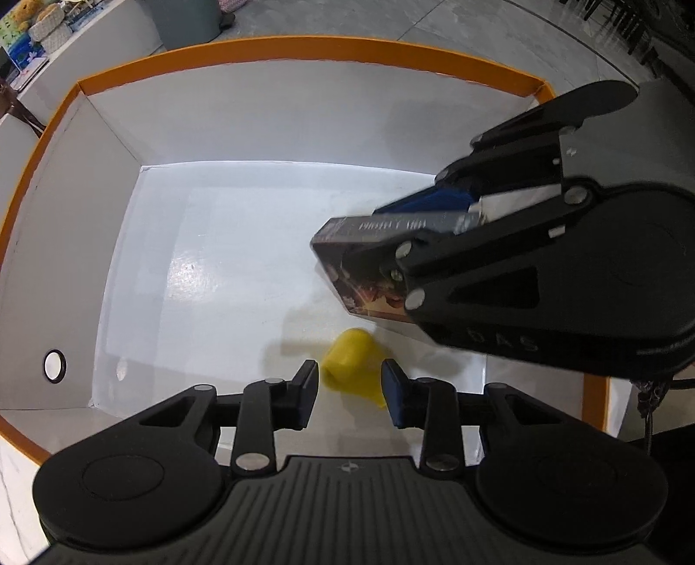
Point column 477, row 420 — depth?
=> 0.084 m.
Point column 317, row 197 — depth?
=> 0.202 m.
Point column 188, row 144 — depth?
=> 0.192 m.
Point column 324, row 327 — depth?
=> 0.181 m.
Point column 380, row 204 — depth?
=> 0.202 m.
